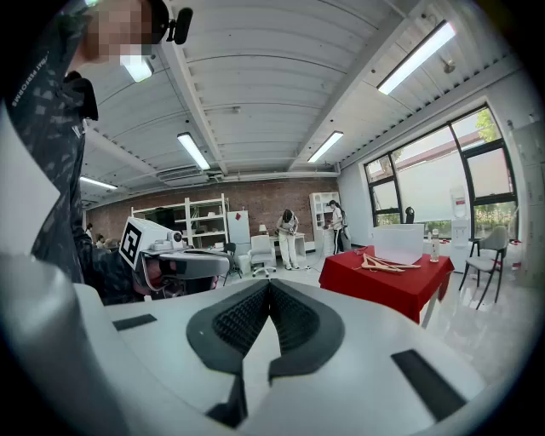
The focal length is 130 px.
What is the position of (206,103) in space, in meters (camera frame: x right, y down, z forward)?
(-0.932, -1.633, 1.391)

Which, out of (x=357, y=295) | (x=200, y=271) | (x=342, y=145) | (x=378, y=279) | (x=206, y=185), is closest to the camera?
(x=200, y=271)

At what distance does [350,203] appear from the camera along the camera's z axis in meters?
3.991

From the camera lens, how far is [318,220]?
416.3 centimetres

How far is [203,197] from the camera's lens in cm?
383.1

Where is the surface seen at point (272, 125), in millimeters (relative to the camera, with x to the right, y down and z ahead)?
(23, -1711, 2143)

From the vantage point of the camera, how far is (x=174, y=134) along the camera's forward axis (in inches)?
71.73

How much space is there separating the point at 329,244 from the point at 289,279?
75.37 inches

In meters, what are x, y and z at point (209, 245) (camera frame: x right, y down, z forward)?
(-1.874, 0.914, 3.693)

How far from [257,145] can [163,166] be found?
2676 millimetres

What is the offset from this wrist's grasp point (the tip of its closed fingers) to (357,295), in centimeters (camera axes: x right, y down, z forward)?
(57.3, 46.6, 56.6)

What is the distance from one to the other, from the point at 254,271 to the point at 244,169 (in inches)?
122.45

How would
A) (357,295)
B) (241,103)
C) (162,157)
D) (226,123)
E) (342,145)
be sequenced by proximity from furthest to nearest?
(342,145) → (162,157) → (226,123) → (241,103) → (357,295)

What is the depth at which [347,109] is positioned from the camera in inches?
65.56

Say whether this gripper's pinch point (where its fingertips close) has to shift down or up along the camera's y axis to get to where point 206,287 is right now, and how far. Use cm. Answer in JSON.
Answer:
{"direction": "down", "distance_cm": 7.2}

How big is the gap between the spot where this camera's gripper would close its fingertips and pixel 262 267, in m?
3.031

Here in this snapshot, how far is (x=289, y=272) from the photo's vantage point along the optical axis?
2.782 m

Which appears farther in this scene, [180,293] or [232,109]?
[232,109]

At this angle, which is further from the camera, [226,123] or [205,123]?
[226,123]

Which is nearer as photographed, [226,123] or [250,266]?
[226,123]

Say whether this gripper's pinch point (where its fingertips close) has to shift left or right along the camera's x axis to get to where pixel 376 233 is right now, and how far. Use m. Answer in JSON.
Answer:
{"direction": "right", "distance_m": 0.842}

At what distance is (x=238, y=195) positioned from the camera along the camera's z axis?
4.005 meters

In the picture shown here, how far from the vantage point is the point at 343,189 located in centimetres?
424.4

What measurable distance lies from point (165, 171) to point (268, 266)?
144.83 inches

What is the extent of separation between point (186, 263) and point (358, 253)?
1324 millimetres

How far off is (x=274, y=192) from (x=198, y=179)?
7.767 feet

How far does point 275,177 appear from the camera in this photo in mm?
3854
